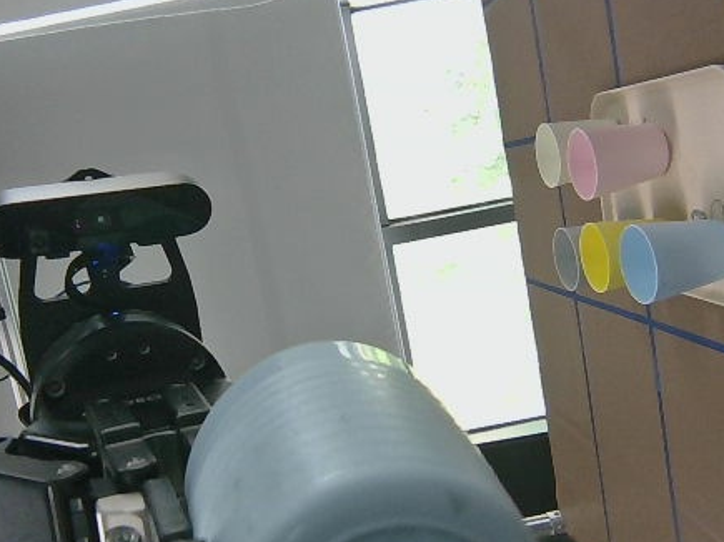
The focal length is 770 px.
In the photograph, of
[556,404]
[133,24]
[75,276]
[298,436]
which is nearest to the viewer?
[298,436]

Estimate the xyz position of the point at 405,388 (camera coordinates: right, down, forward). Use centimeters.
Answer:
(0.9, 2.4, 15.5)

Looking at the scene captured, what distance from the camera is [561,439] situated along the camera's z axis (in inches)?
55.65

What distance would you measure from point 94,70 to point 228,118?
1.355 ft

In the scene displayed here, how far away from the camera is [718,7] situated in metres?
0.69

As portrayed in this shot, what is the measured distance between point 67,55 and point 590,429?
1.79 meters

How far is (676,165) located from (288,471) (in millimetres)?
768

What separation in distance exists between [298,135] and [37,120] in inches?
30.45

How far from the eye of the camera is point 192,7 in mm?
2214

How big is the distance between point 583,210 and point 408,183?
1342 millimetres

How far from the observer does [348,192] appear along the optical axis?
234.0 centimetres

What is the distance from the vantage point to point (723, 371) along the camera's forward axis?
0.80m

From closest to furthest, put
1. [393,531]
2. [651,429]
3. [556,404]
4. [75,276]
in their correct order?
[393,531], [75,276], [651,429], [556,404]

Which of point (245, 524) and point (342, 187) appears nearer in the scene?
point (245, 524)

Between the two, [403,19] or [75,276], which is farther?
[403,19]

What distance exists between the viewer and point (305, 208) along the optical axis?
233.9 cm

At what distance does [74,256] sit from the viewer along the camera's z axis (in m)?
0.31

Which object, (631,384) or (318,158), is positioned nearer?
(631,384)

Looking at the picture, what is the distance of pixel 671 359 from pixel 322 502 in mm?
874

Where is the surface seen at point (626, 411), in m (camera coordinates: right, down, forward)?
(0.366, 0.196, 1.083)

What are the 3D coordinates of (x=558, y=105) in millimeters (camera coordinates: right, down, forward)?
(276, -234, 1109)

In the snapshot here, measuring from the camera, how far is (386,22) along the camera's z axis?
232.1 cm

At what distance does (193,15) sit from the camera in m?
2.21
